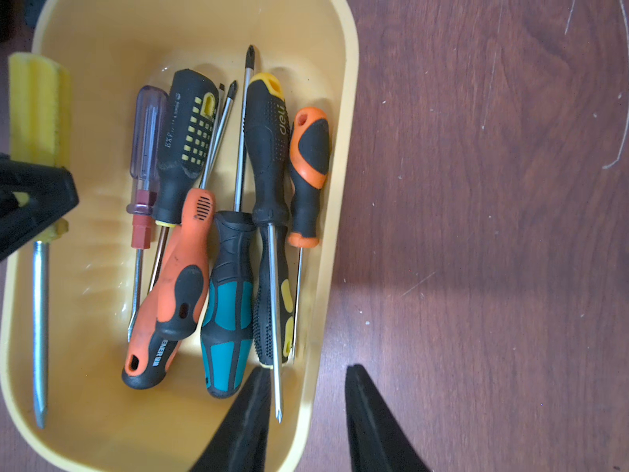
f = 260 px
- Let me know the depth of the surface at column 409, row 157. Reply in plain English.
- The distance from the camera to the surface at column 409, row 157 is 17.3 centimeters.
- What distance separates the surface at column 565, row 45 from the camera? Reply in plain English.
- Looking through the camera, the surface at column 565, row 45 is about 16.3 centimeters away.
- How far are the surface at column 120, row 293 and the surface at column 615, row 164 from each other? Reply in plain English.
- In the real scene, the surface at column 120, row 293 and the surface at column 615, row 164 are separated by 33.3 centimeters, point to point.
